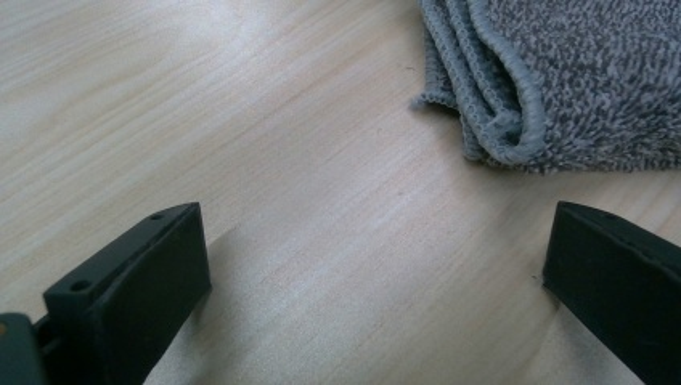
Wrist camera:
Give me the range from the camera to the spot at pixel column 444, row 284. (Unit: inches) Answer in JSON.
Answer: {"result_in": 3.8}
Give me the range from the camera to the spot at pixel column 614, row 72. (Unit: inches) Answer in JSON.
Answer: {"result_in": 3.7}
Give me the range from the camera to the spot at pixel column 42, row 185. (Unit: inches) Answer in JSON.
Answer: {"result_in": 4.3}
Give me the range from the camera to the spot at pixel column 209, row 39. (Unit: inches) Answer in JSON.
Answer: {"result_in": 5.5}
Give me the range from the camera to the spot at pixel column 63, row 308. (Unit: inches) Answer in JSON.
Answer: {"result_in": 2.0}
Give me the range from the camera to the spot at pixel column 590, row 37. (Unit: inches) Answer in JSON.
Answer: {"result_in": 4.0}
